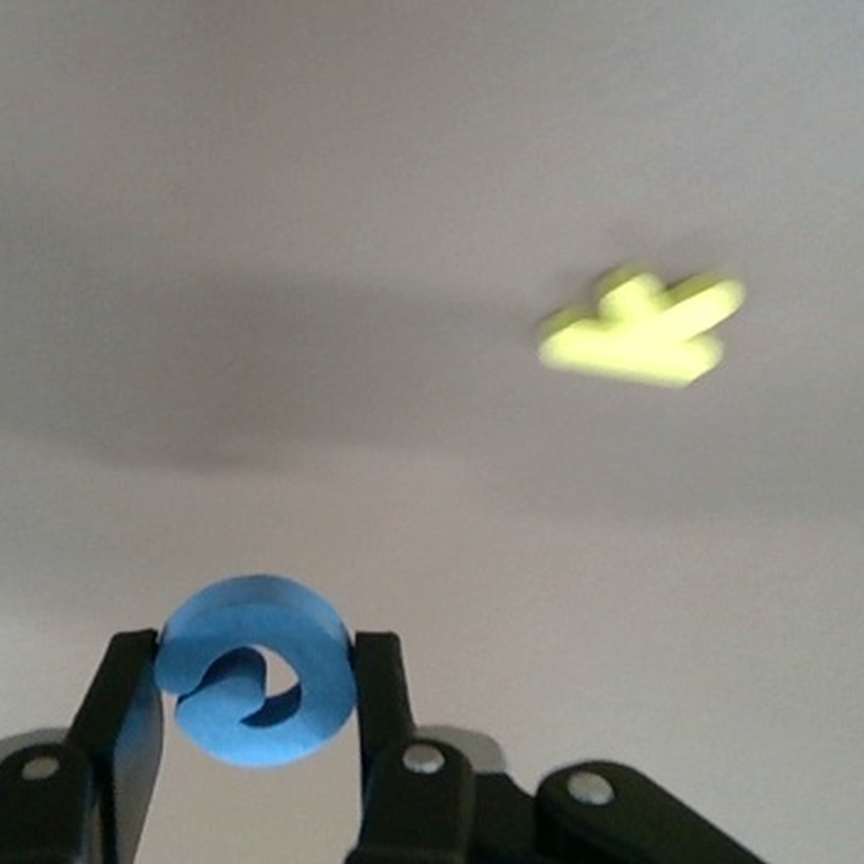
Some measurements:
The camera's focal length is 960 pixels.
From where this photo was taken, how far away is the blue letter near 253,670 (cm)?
14.5

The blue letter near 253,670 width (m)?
0.029

